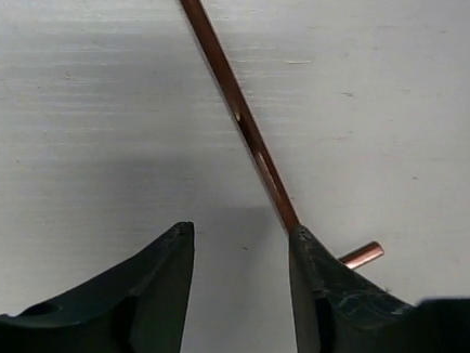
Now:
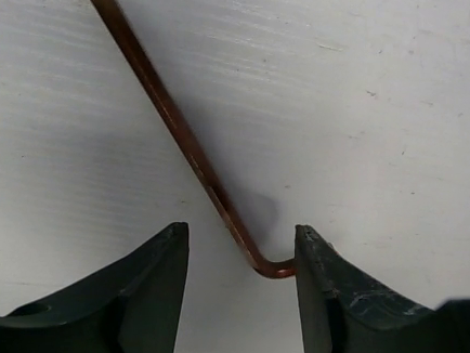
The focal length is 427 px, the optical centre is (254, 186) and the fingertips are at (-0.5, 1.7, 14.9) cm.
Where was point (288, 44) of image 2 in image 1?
[259, 68]
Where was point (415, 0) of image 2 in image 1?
[366, 1]
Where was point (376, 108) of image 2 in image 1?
[356, 107]
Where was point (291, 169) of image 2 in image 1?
[291, 180]
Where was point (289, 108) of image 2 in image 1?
[275, 125]
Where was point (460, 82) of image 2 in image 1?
[430, 64]
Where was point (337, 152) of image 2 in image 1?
[330, 155]
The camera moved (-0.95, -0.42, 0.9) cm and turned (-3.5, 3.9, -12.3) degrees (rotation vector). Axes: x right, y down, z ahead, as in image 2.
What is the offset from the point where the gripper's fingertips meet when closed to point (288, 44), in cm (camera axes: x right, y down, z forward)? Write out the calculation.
In image 1: (259, 68)
Lens distortion: small
With the camera's turn undone = (259, 68) rotated by (3.5, -3.9, 12.3) degrees = (258, 40)
Shift in x = 258 − 288 = -30 px
Pixels from centre = 258 − 254 = 4 px
Depth = (focal length × move right − pixels from centre × move ahead) / shift = (427 × (-0.95) − 4 × 0.9) / (-30) = (-405.65 − 3.6) / (-30) = -409.25 / (-30) = 13.6 cm
Right of the camera = (x − centre x) × depth / focal length = (288 − 254) × 13.6 / 427 = 1.1 cm
Down from the camera = (y − centre y) × depth / focal length = (44 − 186) × 13.6 / 427 = -4.5 cm
From the fingertips = (right, down, depth) − fingertips = (1.1, -4.5, 13.6) − (-0.5, 1.7, 14.9) = (1.6, -6.2, -1.3) cm
Would the fingertips close on that exact spot? no
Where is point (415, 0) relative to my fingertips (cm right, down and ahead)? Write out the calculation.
In image 1: (366, 1)
Lens distortion: small
With the camera's turn undone = (366, 1) rotated by (3.5, -3.9, 12.3) degrees = (378, -1)
Shift in x = 378 − 415 = -37 px
Pixels from centre = 378 − 254 = 124 px
Depth = (focal length × move right − pixels from centre × move ahead) / shift = (427 × (-0.95) − 124 × 0.9) / (-37) = (-405.65 − 111.6) / (-37) = -517.25 / (-37) = 14.0 cm
Right of the camera = (x − centre x) × depth / focal length = (415 − 254) × 14.0 / 427 = 5.3 cm
Down from the camera = (y − centre y) × depth / focal length = (0 − 186) × 14.0 / 427 = -6.1 cm
From the fingertips = (right, down, depth) − fingertips = (5.3, -6.1, 14.0) − (-0.5, 1.7, 14.9) = (5.8, -7.8, -0.9) cm
Would the fingertips close on that exact spot? no
